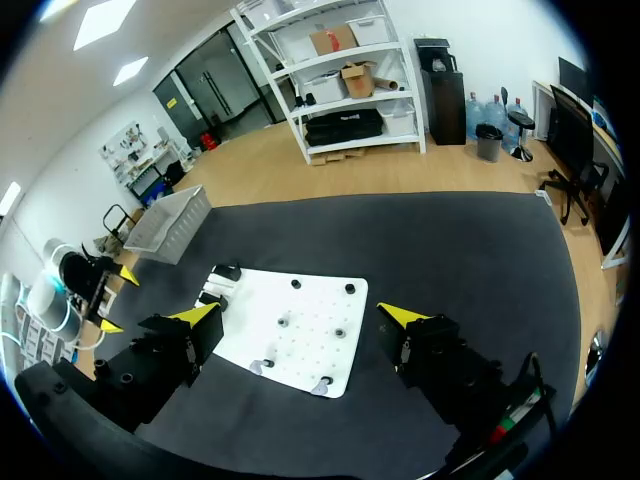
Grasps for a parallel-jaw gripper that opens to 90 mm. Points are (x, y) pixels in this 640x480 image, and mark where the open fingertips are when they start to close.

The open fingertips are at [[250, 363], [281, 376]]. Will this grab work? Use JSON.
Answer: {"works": true}

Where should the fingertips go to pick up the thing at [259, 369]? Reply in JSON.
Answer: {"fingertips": [[261, 378], [271, 356]]}

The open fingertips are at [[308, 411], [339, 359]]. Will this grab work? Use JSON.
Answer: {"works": true}

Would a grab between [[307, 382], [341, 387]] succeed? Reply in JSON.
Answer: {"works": true}

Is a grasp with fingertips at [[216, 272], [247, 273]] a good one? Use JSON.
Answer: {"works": true}

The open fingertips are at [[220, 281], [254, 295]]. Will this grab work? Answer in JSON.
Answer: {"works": false, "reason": "slips"}

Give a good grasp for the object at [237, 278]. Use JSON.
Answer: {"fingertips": [[230, 262], [230, 289]]}

